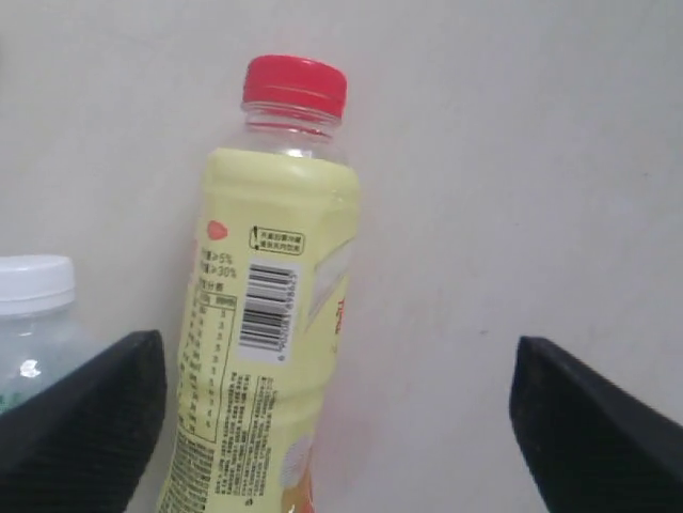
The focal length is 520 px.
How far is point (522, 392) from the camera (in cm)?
11.5
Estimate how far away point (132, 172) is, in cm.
23.7
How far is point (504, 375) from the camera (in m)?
0.255
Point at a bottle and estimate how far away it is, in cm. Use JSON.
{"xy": [275, 230], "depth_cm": 17.7}
